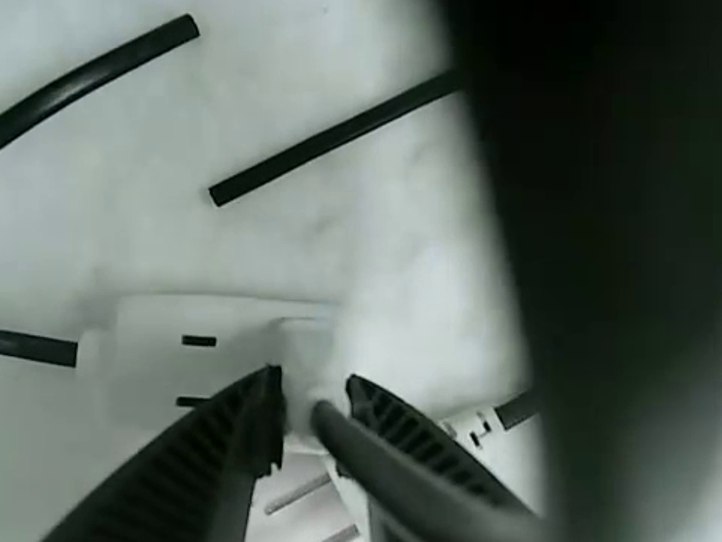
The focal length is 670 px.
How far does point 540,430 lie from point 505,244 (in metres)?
0.040

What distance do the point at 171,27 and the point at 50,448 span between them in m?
0.090

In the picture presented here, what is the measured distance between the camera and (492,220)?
0.141 m

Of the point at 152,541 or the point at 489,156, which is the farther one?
the point at 489,156

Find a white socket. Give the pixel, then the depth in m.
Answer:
(173,352), 0.141 m

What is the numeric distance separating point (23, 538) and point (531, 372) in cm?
11.3

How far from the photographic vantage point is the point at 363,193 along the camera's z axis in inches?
5.46

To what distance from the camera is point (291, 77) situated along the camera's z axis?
0.448ft

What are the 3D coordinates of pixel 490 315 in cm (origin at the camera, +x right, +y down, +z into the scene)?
(2.7, 0.9, 14.2)

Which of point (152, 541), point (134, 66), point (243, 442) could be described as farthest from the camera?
point (134, 66)

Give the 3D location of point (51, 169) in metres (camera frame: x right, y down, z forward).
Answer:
(-0.063, -0.020, 0.136)

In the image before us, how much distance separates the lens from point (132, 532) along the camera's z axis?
0.086m

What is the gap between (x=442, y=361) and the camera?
14.2 cm

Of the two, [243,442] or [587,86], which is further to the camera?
[587,86]

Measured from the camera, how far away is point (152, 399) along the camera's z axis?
0.141 metres

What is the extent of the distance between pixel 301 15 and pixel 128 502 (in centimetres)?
9.6

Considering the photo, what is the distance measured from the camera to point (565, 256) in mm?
142

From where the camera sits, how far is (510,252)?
141 millimetres
